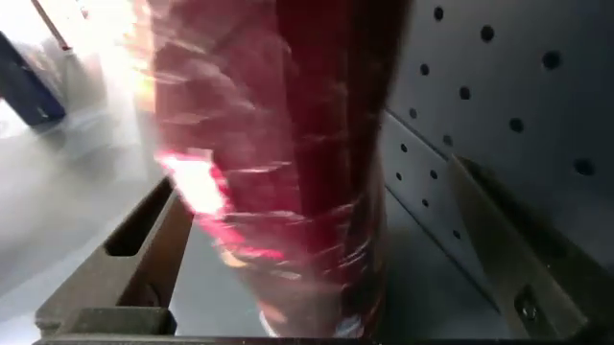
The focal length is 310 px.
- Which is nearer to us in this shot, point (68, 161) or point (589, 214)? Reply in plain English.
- Depth-wise, of point (68, 161) and point (589, 214), the nearer is point (589, 214).
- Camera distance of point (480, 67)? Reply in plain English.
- Relative to the camera, point (480, 67) sits at a depth of 5.1 inches.
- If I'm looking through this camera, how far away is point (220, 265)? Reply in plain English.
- Point (220, 265) lies at roughly 7.9 inches from the camera.
